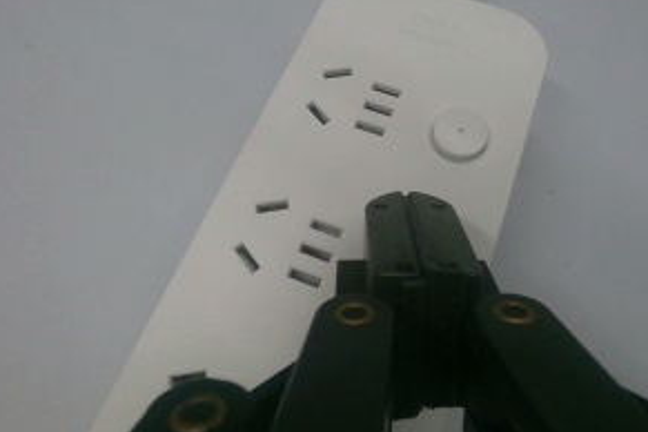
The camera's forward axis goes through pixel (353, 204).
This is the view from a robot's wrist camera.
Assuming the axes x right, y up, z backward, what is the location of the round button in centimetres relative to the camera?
(2.7, 1.9, -12.3)
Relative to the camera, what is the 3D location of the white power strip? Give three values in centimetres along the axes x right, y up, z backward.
(1.2, 2.5, -12.6)
